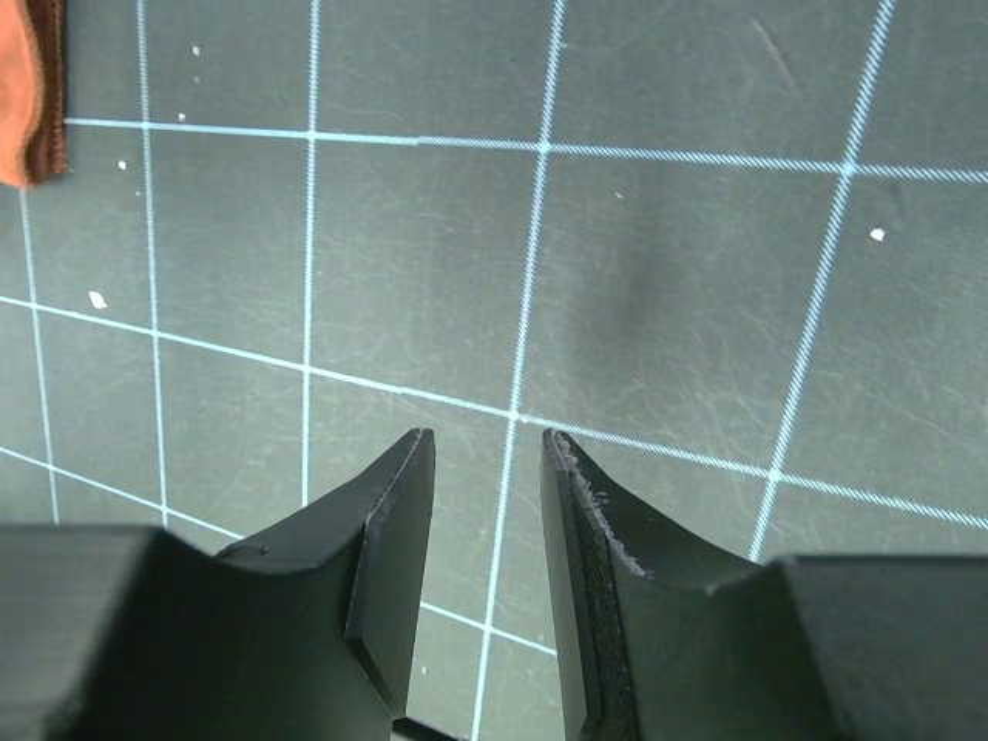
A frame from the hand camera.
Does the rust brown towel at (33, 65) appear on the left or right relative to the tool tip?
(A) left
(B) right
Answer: A
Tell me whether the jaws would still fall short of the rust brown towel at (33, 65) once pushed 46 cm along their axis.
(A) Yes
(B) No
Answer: B
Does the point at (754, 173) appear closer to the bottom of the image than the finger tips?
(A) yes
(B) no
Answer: B
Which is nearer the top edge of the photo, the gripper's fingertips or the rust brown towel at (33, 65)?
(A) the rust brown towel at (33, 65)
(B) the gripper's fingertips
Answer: A
